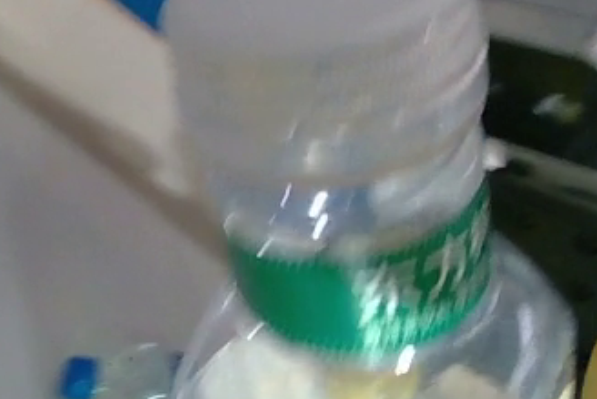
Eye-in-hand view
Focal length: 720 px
The side of the gripper that the blue-capped bottle at (x=91, y=383) is on is the left.
In the pointing direction, the distance still to close between the jaws and the blue-capped bottle at (x=91, y=383) is 29.5 centimeters.
